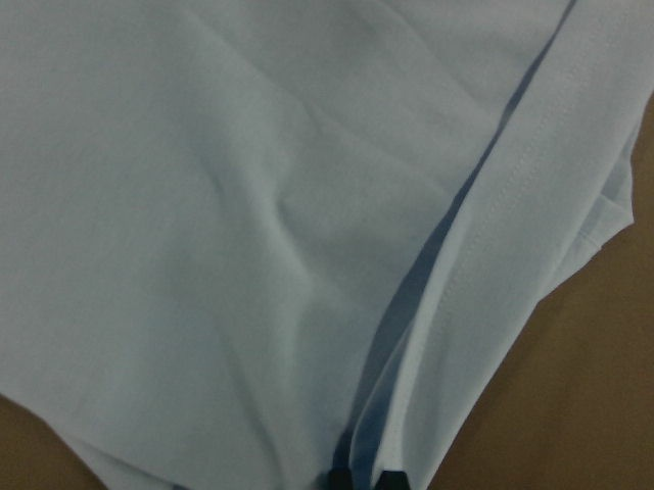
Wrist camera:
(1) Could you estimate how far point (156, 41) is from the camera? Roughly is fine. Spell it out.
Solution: seventeen centimetres
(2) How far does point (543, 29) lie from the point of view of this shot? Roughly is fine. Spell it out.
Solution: nineteen centimetres
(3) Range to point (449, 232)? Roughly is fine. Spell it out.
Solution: eighteen centimetres
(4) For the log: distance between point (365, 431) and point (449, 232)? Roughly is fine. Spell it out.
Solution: eight centimetres
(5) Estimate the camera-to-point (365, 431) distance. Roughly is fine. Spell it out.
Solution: sixteen centimetres
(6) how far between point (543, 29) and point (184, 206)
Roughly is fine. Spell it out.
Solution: sixteen centimetres
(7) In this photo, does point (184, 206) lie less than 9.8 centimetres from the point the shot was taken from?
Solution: no
